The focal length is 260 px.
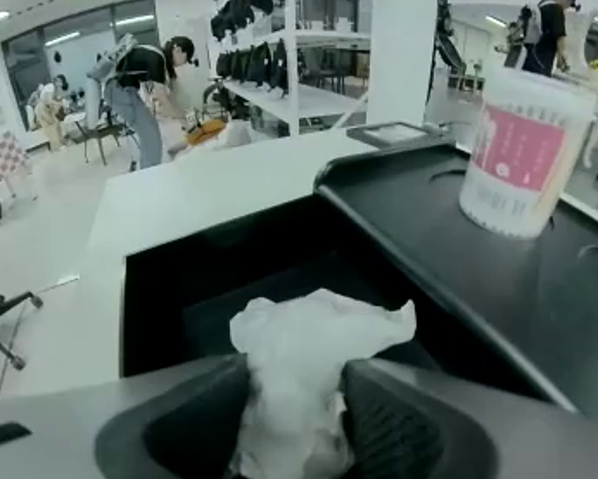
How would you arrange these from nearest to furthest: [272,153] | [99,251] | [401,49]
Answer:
1. [99,251]
2. [272,153]
3. [401,49]

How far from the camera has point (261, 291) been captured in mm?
179

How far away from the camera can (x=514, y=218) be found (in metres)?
0.108

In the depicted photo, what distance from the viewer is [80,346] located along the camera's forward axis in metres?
0.141

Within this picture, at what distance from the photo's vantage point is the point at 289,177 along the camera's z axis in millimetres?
333

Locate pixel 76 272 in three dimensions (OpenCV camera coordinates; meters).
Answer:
(-1.497, 0.233, 1.449)

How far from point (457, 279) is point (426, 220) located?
40mm

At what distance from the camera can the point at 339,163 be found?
0.511 feet

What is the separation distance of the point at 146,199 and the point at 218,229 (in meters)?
0.221

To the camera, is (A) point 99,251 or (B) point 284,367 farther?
(A) point 99,251

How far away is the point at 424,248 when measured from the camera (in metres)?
0.110

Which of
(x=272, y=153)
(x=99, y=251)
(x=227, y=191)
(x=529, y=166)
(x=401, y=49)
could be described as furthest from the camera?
(x=401, y=49)

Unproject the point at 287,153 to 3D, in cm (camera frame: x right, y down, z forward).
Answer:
(-1.8, -13.9, 40.5)

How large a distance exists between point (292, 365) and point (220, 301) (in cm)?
9.7

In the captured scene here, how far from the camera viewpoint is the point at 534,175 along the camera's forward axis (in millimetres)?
92

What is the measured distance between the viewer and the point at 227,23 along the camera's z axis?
68.72 inches

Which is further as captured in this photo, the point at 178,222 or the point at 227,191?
the point at 227,191

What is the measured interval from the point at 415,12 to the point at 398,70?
0.306 meters

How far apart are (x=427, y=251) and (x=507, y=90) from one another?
8.3 cm

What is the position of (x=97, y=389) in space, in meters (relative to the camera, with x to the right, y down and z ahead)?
(-0.056, 0.043, 0.057)

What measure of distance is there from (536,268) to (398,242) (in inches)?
2.64

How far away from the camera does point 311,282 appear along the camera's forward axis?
182 millimetres

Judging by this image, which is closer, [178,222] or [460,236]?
[460,236]
